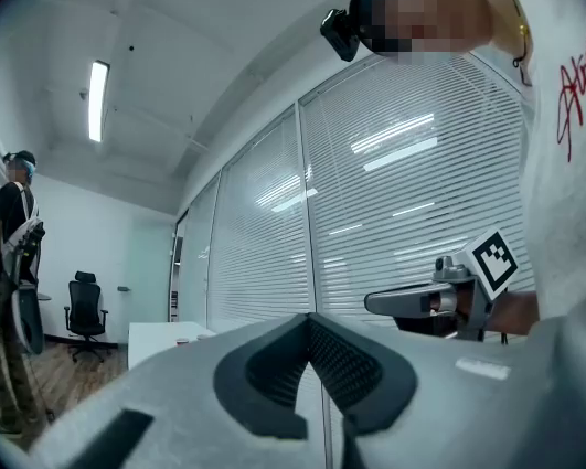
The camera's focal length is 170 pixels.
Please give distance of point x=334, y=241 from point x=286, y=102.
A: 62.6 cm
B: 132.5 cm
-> B
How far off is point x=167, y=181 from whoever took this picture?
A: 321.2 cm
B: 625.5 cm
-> A
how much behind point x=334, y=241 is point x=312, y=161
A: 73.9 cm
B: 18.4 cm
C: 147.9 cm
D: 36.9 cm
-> B
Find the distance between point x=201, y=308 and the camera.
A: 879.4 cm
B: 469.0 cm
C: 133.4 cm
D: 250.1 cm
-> C
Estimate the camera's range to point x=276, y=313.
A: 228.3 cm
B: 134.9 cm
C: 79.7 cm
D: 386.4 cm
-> C
